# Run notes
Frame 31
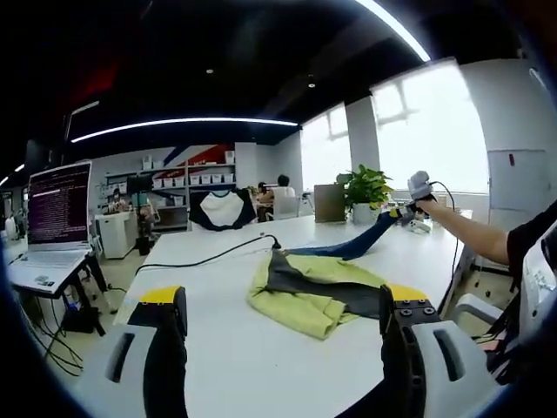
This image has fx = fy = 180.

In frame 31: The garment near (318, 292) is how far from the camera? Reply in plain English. Close to 0.37 m.
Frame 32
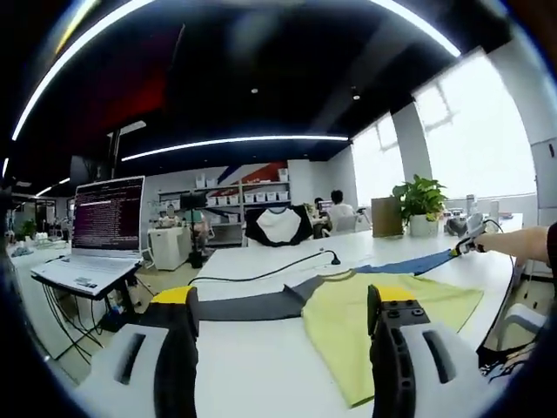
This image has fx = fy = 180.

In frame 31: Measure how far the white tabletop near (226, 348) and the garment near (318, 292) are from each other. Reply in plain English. That's roughly 0.23 m.
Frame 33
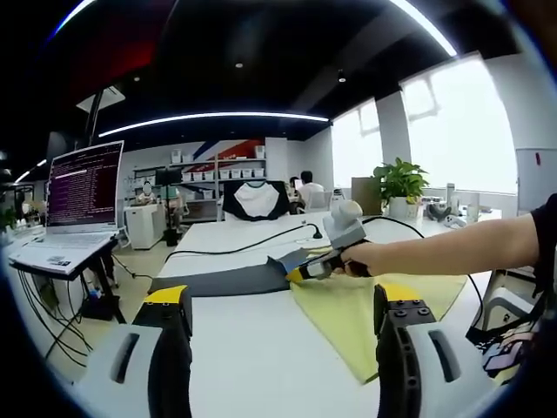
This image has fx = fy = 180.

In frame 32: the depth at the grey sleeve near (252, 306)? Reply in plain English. Somewhere near 0.39 m.
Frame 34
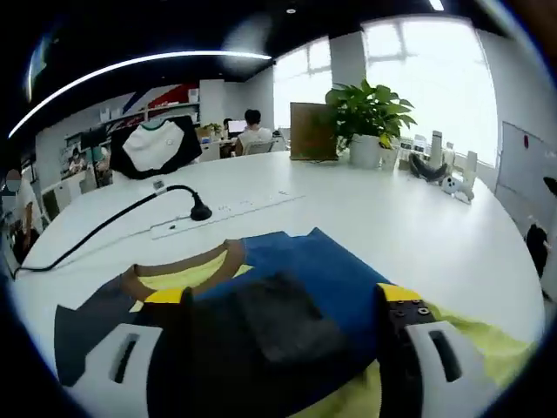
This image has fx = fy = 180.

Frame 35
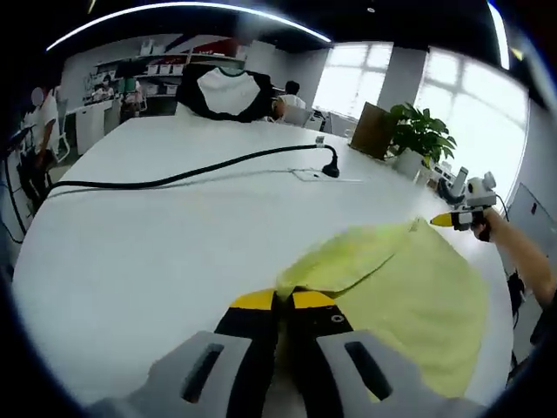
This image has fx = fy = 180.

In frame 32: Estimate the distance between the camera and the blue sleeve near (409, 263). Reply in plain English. It's roughly 0.51 m from the lens.
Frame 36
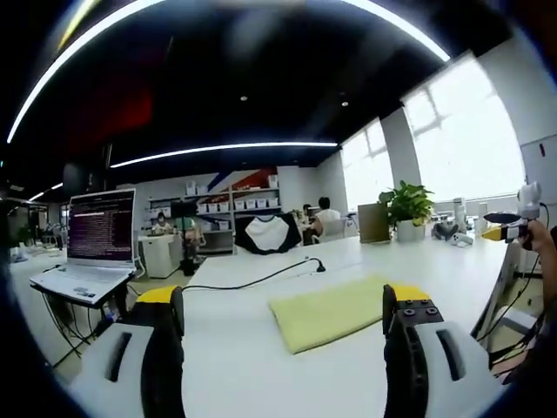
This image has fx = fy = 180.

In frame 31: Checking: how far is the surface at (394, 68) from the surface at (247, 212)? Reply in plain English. About 2.89 m.
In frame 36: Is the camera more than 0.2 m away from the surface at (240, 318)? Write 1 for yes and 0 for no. 1
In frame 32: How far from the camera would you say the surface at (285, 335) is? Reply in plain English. Depth: 0.27 m.
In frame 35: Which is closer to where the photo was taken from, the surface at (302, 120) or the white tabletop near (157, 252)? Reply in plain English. The white tabletop near (157, 252) is closer to the camera.
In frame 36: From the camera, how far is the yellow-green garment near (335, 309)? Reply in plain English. The yellow-green garment near (335, 309) sits about 0.38 m away.
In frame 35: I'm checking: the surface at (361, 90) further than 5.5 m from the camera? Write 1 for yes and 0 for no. 0
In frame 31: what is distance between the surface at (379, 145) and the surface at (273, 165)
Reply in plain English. Estimated: 3.80 m.
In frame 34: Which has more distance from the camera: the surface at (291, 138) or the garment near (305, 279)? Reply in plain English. The farther one is the surface at (291, 138).
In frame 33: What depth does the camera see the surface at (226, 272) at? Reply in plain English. Depth: 0.42 m.
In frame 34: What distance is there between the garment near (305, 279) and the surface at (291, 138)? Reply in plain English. They're about 0.68 m apart.
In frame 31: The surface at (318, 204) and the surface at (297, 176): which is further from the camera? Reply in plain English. Farther: the surface at (297, 176)
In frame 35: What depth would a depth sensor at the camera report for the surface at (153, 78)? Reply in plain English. 2.74 m, roughly.
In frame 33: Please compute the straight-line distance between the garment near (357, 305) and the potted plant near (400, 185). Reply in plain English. approx 0.92 m
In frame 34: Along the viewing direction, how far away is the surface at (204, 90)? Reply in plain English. Roughly 3.81 m from the viewpoint.
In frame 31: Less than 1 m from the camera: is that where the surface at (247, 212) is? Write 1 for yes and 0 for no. 0
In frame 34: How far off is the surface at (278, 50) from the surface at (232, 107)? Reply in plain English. I get 2.16 m.
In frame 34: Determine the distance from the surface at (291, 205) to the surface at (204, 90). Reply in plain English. It comes to 5.14 m.
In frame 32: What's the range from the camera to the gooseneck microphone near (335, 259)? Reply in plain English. 0.67 m.
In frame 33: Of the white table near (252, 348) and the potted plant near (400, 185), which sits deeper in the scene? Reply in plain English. The potted plant is further.
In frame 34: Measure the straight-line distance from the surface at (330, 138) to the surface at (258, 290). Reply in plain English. Just about 0.73 m.
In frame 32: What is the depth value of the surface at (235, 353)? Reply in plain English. 0.22 m, roughly.
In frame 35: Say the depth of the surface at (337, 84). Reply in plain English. 3.07 m, roughly.
